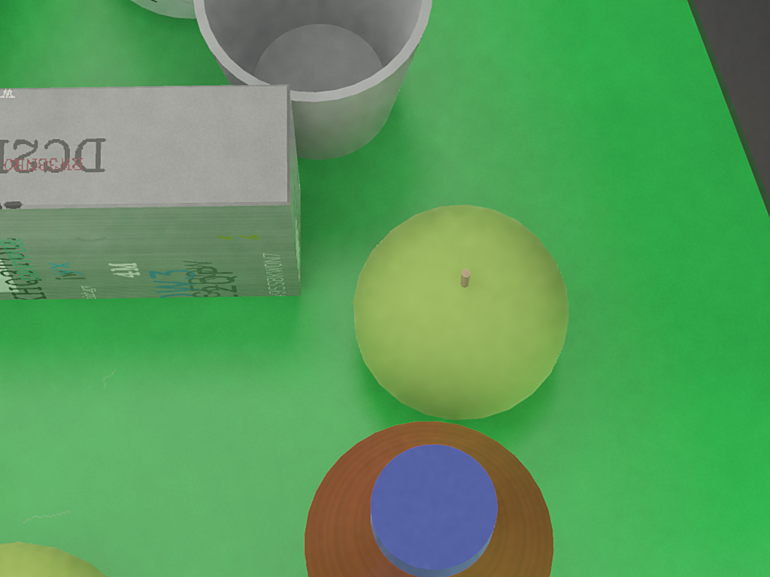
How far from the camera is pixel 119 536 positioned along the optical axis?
658mm

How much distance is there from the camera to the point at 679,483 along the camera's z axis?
0.664m

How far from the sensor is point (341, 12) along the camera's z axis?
0.696m

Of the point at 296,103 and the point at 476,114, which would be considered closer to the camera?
the point at 296,103

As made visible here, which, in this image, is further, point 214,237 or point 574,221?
point 574,221

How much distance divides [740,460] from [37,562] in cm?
22.3

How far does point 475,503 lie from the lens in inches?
19.67

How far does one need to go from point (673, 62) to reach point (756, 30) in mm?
29

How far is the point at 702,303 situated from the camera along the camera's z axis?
68.1 centimetres

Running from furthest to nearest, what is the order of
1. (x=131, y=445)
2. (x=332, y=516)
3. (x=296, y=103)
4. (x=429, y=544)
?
(x=131, y=445) > (x=296, y=103) > (x=332, y=516) > (x=429, y=544)

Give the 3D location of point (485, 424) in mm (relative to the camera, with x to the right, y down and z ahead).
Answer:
(32, 43, 669)

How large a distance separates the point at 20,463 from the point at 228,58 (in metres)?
0.147

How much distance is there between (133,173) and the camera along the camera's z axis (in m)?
0.597

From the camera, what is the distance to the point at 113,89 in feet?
1.983

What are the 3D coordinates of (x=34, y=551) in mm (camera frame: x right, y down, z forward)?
(-99, 75, 600)

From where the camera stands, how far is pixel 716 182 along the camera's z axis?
27.29 inches

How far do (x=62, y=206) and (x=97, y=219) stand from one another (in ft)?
0.043
